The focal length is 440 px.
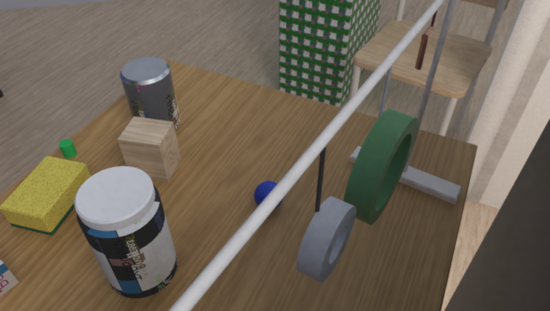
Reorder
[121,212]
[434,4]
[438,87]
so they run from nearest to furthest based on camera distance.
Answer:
[434,4] < [121,212] < [438,87]

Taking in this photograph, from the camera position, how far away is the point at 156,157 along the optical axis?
60.6 cm

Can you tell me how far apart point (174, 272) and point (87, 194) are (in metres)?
0.149

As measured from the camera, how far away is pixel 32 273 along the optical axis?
0.532 metres

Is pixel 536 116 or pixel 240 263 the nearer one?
pixel 240 263

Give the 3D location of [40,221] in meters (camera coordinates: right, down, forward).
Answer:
(-0.295, 0.084, 0.552)

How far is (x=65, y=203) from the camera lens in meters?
0.583

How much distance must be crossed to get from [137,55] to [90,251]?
2.240 metres

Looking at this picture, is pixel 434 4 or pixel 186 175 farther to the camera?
pixel 186 175

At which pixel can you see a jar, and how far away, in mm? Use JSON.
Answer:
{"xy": [127, 230], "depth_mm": 423}

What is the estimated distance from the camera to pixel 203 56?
2587mm

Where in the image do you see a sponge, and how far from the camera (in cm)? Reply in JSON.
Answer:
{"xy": [46, 195], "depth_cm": 56.9}

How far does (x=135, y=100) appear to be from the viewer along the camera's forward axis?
0.654 m

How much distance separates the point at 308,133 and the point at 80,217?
39.2 centimetres

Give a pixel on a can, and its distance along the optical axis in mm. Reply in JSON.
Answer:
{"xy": [150, 89], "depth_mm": 641}

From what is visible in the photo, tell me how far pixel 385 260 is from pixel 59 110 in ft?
6.918

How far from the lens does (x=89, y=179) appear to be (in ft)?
1.471

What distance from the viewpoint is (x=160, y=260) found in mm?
480

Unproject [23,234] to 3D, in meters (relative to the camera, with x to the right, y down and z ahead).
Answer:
(-0.328, 0.104, 0.573)

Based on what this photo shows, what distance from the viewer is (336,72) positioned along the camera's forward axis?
204.6cm
